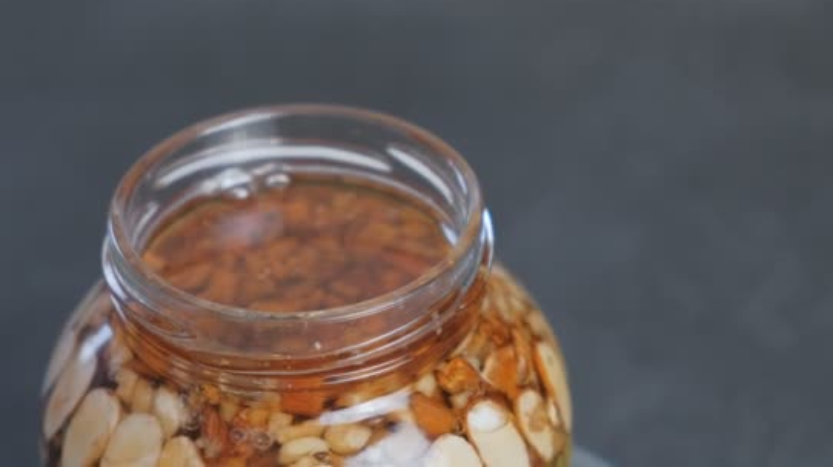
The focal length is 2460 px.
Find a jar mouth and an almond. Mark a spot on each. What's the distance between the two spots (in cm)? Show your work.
Jar mouth: pixel (228, 126), depth ≈ 57.2 cm
Almond: pixel (535, 423), depth ≈ 54.8 cm
Offset across the image ≈ 9.7 cm
Depth offset = 57.2 − 54.8 = 2.4 cm
Distance = √(offset across the image² + depth offset²) = √(9.7² + 2.4²) = 10.0 cm
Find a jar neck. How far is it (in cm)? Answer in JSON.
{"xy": [294, 334], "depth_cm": 50.9}
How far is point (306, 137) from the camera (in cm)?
58.0
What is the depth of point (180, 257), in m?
0.561
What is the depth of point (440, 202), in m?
0.567
